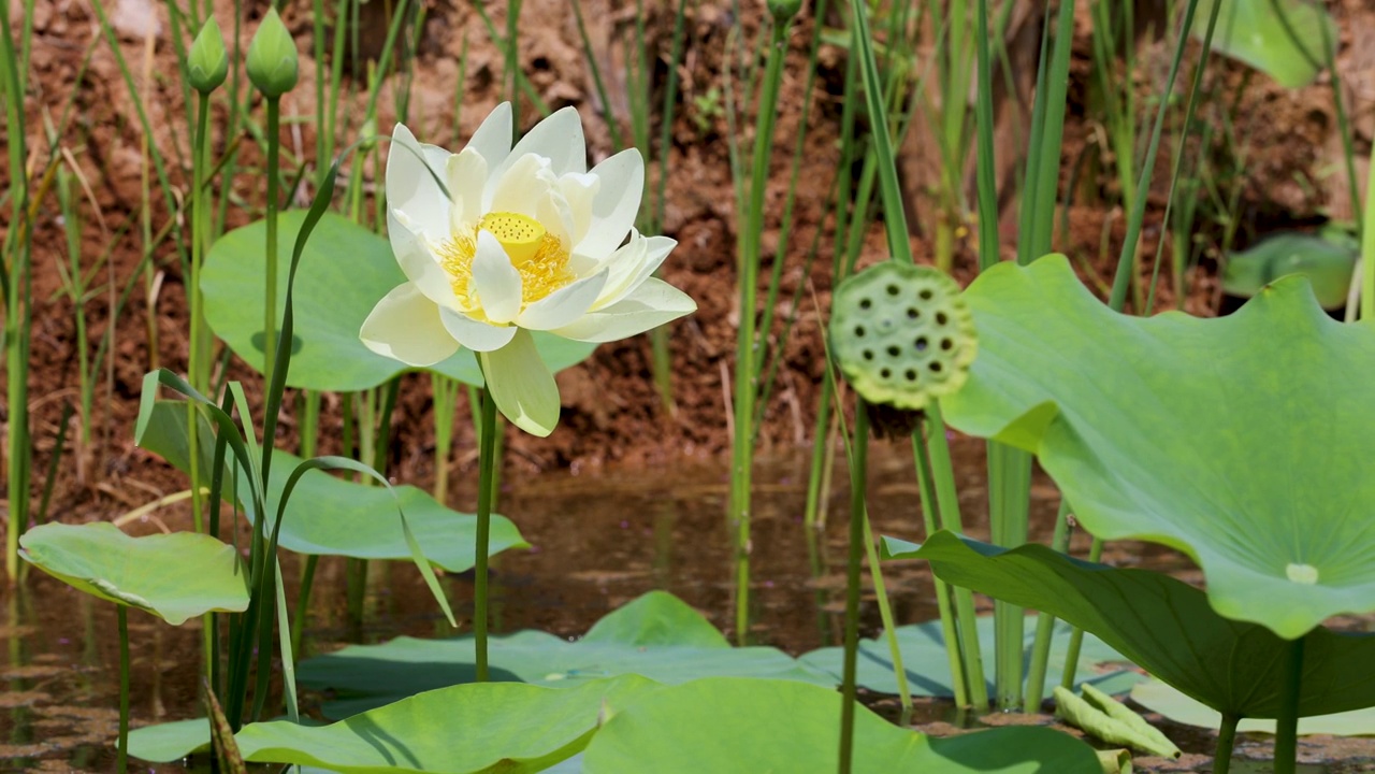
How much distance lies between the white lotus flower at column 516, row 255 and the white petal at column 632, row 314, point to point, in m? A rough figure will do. about 0.1 meters
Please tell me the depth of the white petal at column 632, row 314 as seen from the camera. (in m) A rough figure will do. about 1.4 meters
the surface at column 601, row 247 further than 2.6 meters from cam no
